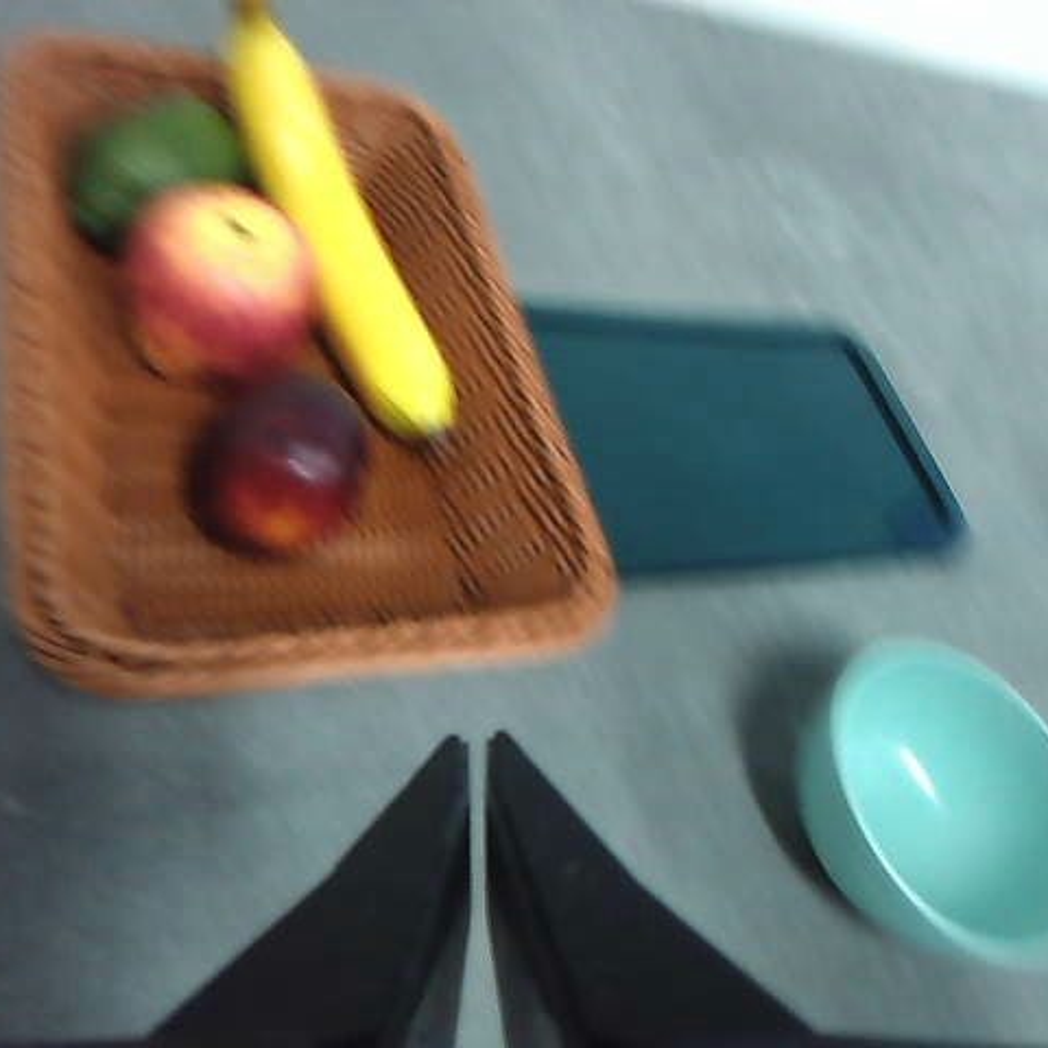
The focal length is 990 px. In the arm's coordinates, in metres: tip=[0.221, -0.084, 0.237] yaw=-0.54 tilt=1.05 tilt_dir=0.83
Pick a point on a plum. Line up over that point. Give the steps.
Plum: at (282, 466)
Where the gripper would land: below the picture
Gap right in the picture: about -0.018 m
Gap up in the picture: about 0.163 m
Picture right, in the arm's axes = (cos(yaw), sin(yaw)) = (cos(-0.54), sin(-0.54)) = (0.858, -0.514)
Picture up, in the arm's axes = (-sin(yaw), cos(yaw)) = (0.514, 0.858)
Move = gap right * picture right + gap up * picture up = -0.018 * (0.858, -0.514) + 0.163 * (0.514, 0.858) = (0.068, 0.149) m
New position = tip + move = (0.221, -0.084) + (0.068, 0.149) = (0.289, 0.065) m
Length of the move = sqrt(0.068^2 + 0.149^2) = 0.164 m
Already lined up (within 0.02 m)? 0.164 >= 0.02, so no
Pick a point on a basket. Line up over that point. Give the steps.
Basket: at (60, 636)
Where the gripper would land: below the picture
Gap right in the picture: about -0.070 m
Gap up in the picture: about 0.091 m
Picture right, in the arm's axes = (cos(yaw), sin(yaw)) = (cos(-0.54), sin(-0.54)) = (0.858, -0.514)
Picture up, in the arm's axes = (-sin(yaw), cos(yaw)) = (0.514, 0.858)
Move = gap right * picture right + gap up * picture up = -0.070 * (0.858, -0.514) + 0.091 * (0.514, 0.858) = (-0.013, 0.114) m
New position = tip + move = (0.221, -0.084) + (-0.013, 0.114) = (0.208, 0.030) m
Length of the move = sqrt((-0.013)^2 + 0.114^2) = 0.115 m
Already lined up (within 0.02 m)? 0.115 >= 0.02, so no
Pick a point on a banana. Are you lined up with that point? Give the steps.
Banana: at (335, 230)
Where the gripper would land: below the picture
Gap right in the picture: about -0.012 m
Gap up in the picture: about 0.294 m
Picture right, in the arm's axes = (cos(yaw), sin(yaw)) = (cos(-0.54), sin(-0.54)) = (0.858, -0.514)
Picture up, in the arm's axes = (-sin(yaw), cos(yaw)) = (0.514, 0.858)
Move = gap right * picture right + gap up * picture up = -0.012 * (0.858, -0.514) + 0.294 * (0.514, 0.858) = (0.141, 0.258) m
New position = tip + move = (0.221, -0.084) + (0.141, 0.258) = (0.362, 0.174) m
Length of the move = sqrt(0.141^2 + 0.258^2) = 0.294 m
Lined up (within 0.02 m)? 0.294 >= 0.02, so no
